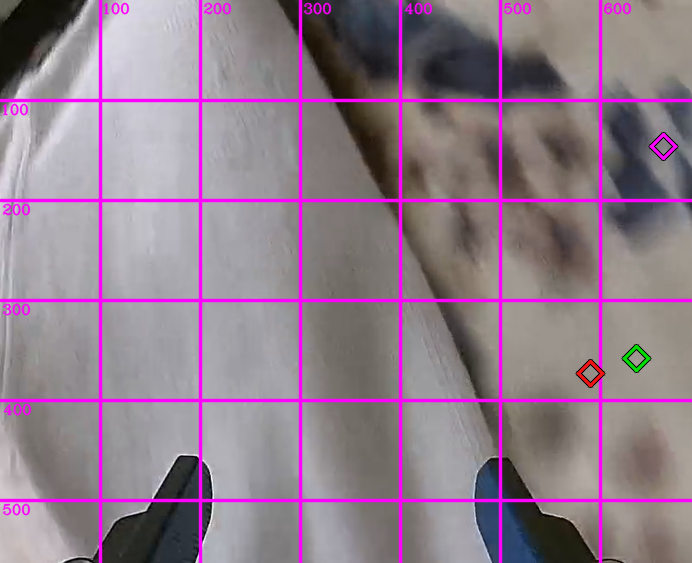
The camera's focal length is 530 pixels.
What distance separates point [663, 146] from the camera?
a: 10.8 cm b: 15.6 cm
b
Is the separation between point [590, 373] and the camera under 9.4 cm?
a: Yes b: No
b
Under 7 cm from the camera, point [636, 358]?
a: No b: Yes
a
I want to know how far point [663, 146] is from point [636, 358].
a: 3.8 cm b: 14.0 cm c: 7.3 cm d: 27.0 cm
c
